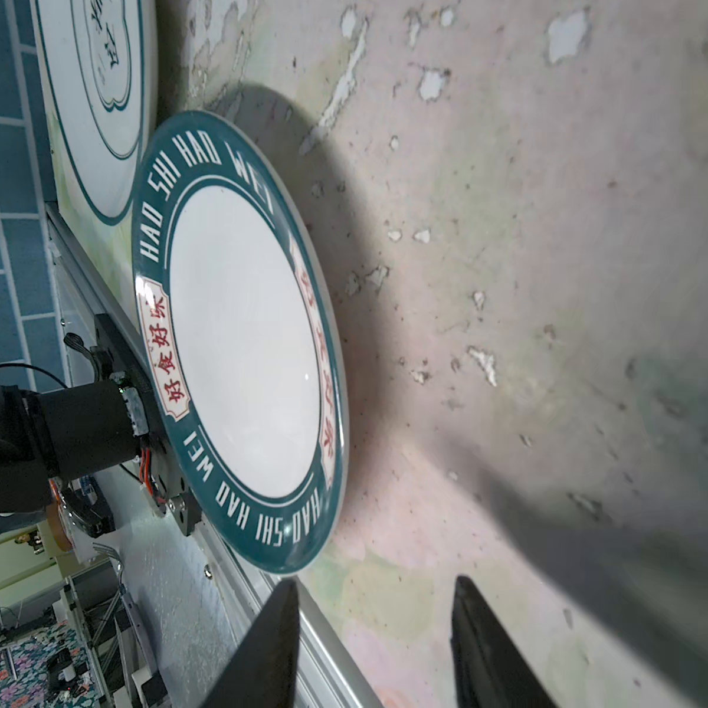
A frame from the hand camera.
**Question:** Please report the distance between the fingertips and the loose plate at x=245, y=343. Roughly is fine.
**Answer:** 12 cm

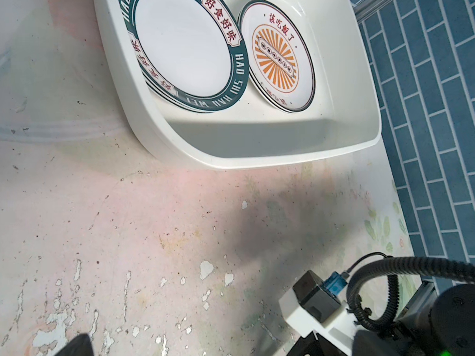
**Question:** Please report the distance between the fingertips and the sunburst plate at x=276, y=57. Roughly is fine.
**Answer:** 43 cm

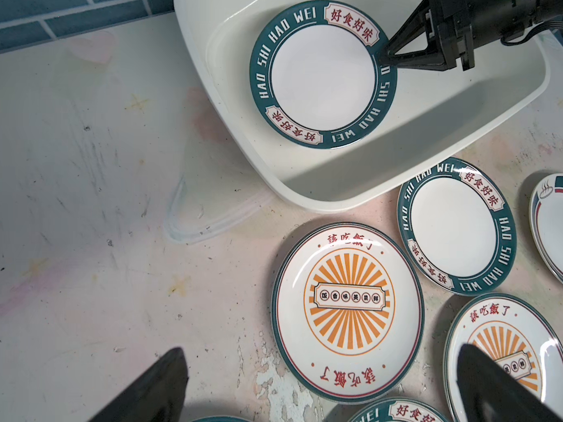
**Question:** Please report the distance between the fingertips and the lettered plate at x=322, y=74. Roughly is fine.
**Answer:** 32 cm

